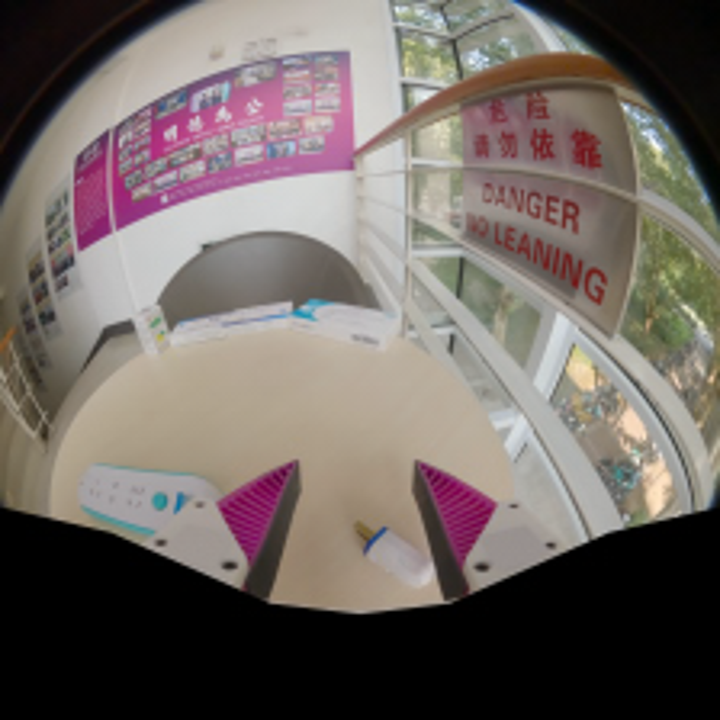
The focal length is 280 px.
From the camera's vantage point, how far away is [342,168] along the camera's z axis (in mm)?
1764

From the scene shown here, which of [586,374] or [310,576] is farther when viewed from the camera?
[586,374]

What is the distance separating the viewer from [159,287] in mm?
2046

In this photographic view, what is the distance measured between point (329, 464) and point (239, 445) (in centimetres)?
9.2

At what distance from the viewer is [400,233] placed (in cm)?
213.4

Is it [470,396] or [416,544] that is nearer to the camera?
[416,544]

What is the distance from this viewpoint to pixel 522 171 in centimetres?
28.1

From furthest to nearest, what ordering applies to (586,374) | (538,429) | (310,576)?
(586,374) > (538,429) > (310,576)

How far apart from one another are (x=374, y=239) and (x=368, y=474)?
212.9cm

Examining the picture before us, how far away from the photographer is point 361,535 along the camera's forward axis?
0.175 metres

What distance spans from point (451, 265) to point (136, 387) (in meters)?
2.735

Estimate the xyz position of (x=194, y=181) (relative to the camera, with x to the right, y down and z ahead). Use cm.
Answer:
(-130.5, -139.4, 157.1)

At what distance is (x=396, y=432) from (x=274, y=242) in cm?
93.6

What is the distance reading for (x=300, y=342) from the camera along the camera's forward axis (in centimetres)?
38.9

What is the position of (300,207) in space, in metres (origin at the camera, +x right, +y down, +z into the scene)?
(-0.461, -1.168, 1.912)

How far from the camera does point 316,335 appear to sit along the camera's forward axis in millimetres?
400

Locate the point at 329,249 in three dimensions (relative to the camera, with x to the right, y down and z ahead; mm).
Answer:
(-113, -402, 973)

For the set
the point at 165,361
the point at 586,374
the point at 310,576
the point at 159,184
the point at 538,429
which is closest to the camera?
the point at 310,576

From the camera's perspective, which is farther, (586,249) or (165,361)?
(165,361)

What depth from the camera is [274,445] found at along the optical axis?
0.817 ft

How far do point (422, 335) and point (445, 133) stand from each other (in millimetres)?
2090

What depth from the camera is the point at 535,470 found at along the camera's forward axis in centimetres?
158.4
